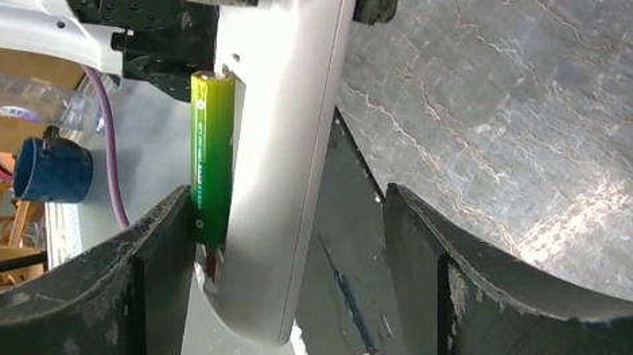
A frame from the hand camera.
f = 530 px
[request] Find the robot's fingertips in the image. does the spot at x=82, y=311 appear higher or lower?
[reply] lower
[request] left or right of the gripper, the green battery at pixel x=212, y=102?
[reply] left
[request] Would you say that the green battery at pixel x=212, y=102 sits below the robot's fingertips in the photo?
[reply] no
